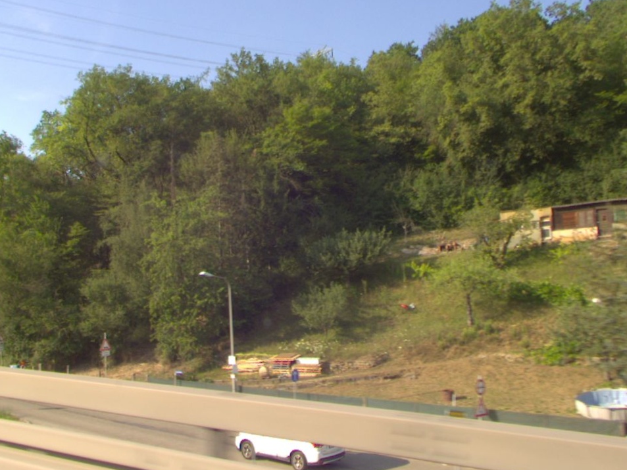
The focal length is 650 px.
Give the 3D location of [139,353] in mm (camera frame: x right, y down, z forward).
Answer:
(-13182, 8703, 47698)

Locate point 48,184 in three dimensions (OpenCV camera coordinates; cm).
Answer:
(-3082, -569, 7261)

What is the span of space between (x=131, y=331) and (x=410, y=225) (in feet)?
84.3

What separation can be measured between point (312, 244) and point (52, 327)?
886 inches

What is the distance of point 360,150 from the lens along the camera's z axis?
2678 inches

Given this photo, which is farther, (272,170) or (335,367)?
(272,170)

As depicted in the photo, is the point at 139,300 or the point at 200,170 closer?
the point at 139,300

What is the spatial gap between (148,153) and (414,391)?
32326 millimetres

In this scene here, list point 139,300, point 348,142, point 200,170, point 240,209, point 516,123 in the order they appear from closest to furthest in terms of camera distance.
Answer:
point 139,300 < point 240,209 < point 200,170 < point 516,123 < point 348,142

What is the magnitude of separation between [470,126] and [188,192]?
25.7m

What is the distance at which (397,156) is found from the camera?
6838 cm

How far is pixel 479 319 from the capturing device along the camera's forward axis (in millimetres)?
42000

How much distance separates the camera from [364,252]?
49.9 meters

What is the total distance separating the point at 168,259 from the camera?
43.4 meters

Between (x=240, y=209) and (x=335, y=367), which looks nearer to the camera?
(x=335, y=367)

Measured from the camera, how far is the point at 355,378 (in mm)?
38716

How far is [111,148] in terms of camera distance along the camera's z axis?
59.9 metres

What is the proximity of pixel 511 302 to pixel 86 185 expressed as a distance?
4975cm

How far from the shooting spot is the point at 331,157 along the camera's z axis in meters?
61.8

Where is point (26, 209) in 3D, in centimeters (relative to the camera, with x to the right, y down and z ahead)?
(-3017, -262, 6535)

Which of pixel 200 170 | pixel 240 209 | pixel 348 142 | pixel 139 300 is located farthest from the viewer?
pixel 348 142

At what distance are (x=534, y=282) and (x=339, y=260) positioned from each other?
13.6 meters

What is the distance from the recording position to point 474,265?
5032 cm
